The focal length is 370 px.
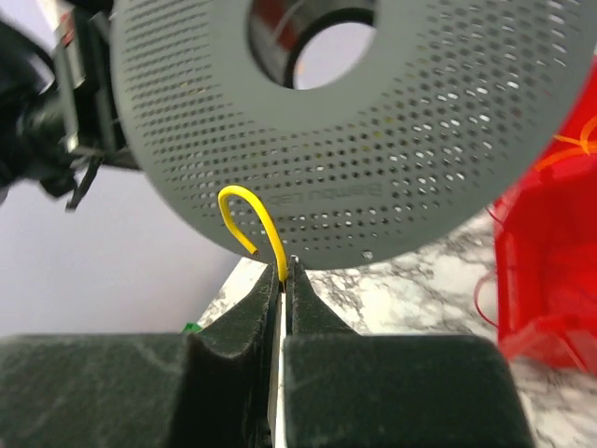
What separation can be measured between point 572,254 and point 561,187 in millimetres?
71

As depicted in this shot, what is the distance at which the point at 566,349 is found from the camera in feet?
0.686

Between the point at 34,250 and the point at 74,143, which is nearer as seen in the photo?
the point at 74,143

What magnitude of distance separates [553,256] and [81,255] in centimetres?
65.5

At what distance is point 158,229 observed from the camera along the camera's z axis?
2.198 ft

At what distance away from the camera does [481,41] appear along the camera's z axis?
125mm

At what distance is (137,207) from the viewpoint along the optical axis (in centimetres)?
65.0

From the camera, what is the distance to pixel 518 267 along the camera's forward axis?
276mm

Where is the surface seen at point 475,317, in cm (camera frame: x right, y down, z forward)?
(15.3, 8.1, 32.0)

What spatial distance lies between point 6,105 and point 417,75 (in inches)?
11.85

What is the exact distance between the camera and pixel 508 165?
0.128m

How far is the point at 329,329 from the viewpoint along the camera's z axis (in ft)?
0.274

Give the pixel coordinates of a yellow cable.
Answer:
[263,217]

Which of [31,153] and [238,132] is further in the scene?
[31,153]

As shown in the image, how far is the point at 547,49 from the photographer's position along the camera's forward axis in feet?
0.392

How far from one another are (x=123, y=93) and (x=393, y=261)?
1.122 ft

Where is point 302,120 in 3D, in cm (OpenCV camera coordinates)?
(0.1, -4.2, 14.6)
